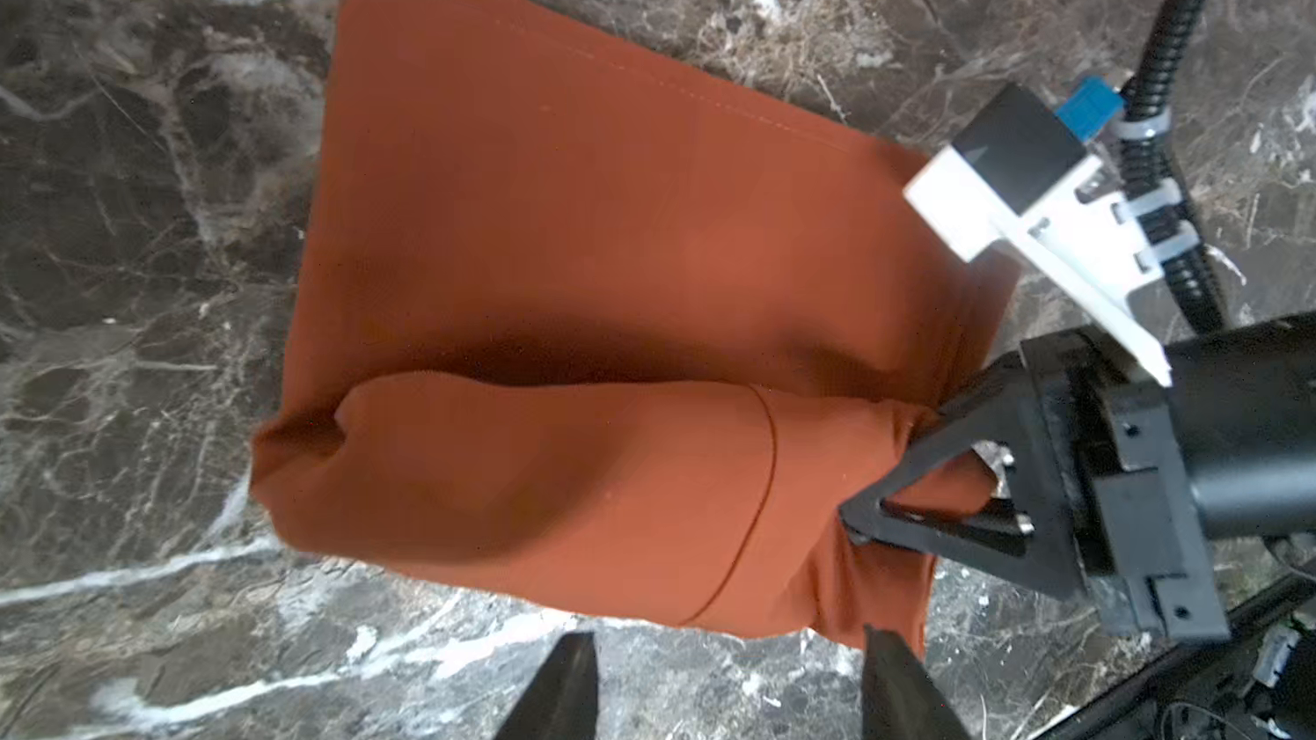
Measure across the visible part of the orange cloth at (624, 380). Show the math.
Actual span ≈ 15.8 cm
Edge pixels: (575, 610), (692, 69)
Span in pixels = √((692 − 575)² + (610 − 69)²) = 554 px
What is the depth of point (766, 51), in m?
0.210
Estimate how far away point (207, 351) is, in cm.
16.4
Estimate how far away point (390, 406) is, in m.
0.142
